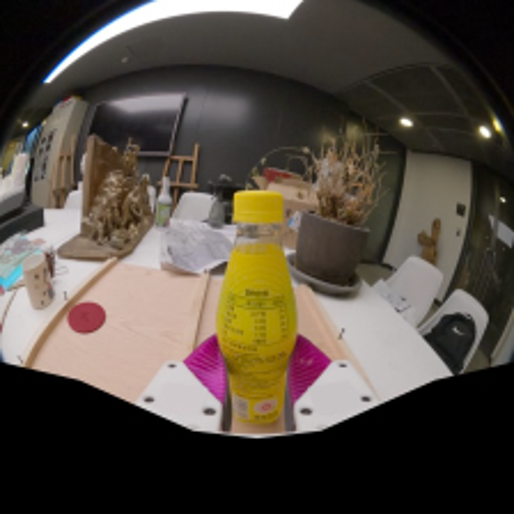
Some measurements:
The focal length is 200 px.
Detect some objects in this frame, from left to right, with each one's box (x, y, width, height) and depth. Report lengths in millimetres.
1. wooden board: [25, 264, 342, 170]; 325 mm
2. bronze sculpture: [57, 135, 97, 124]; 520 mm
3. white chair: [172, 193, 44, 27]; 1765 mm
4. cardboard box: [268, 181, 51, 69]; 838 mm
5. gray plant pot: [296, 213, 73, 72]; 525 mm
6. white chair: [386, 257, 57, 69]; 1047 mm

